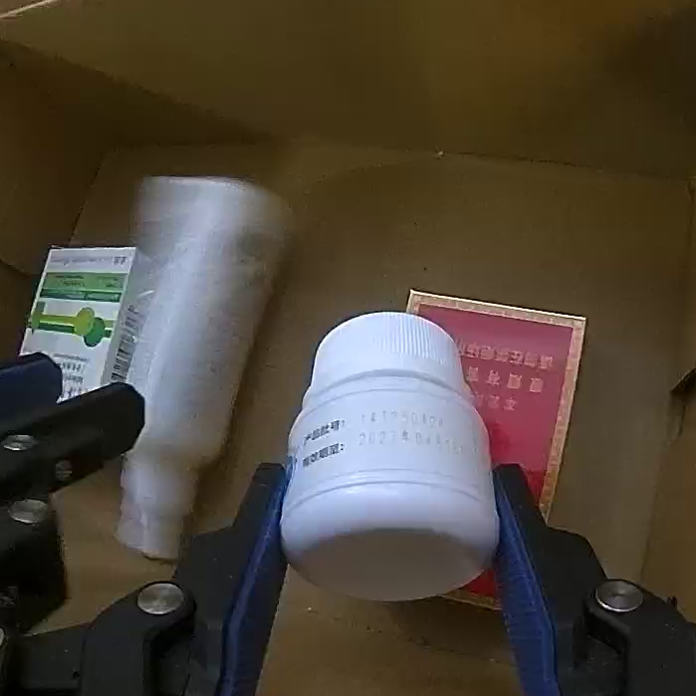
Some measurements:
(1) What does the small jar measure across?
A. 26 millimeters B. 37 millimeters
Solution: B
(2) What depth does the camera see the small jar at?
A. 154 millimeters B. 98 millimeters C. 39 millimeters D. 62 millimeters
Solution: B
